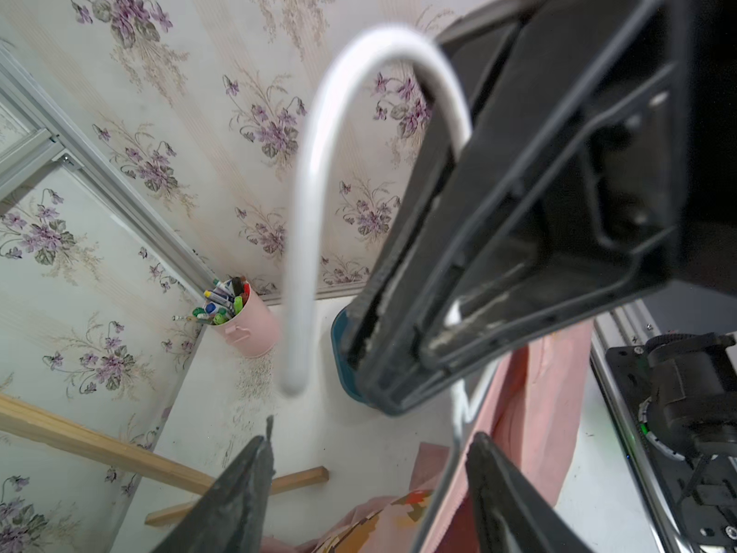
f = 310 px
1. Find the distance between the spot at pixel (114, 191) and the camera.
53.8 cm
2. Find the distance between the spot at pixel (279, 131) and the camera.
47.4 cm
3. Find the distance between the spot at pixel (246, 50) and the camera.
39.8 cm
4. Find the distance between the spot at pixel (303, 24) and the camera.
37.5 cm
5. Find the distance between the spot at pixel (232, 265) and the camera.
70.1 cm
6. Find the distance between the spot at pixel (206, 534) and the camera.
6.1 cm
